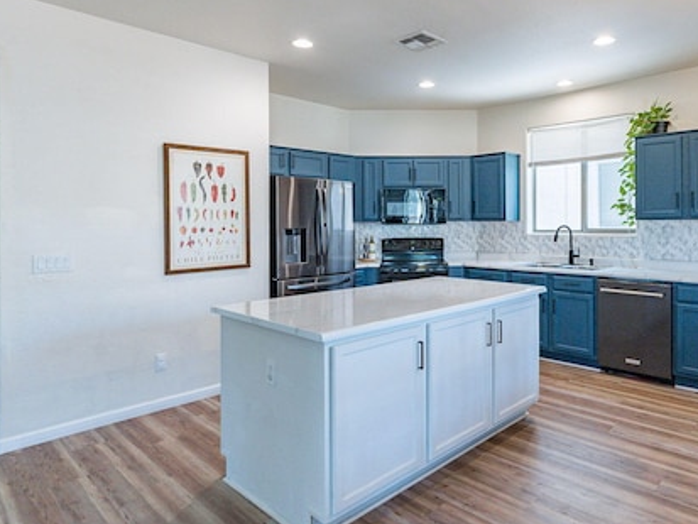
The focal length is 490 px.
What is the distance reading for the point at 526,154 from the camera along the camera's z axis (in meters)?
5.44

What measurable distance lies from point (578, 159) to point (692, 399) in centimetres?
265

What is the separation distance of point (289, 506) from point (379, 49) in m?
3.25

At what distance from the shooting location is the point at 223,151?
4.11 meters

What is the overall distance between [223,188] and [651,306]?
3655 mm

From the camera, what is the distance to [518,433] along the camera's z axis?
310cm

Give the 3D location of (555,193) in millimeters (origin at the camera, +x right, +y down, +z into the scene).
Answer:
(2344, -777, 5262)

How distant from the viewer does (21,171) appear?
3.33 m

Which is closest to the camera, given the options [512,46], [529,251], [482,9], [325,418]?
[325,418]

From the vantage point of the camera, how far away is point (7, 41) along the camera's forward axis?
10.7 ft

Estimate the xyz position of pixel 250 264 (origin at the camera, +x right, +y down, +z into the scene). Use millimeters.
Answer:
(-800, 11, 4347)

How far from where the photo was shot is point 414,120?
6.03 m

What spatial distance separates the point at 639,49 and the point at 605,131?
1255mm

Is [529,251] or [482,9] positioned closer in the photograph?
[482,9]

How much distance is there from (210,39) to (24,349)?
2.45 meters

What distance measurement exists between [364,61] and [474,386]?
288 cm

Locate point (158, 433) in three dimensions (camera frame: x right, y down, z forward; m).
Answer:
(-1.21, 1.10, 3.48)

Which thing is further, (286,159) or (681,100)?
(286,159)

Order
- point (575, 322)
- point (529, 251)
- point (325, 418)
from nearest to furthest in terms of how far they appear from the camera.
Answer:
point (325, 418) → point (575, 322) → point (529, 251)

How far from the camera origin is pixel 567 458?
107 inches

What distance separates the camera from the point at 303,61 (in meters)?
4.27

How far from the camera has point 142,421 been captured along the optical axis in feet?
12.2

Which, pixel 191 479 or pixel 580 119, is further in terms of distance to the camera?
pixel 580 119
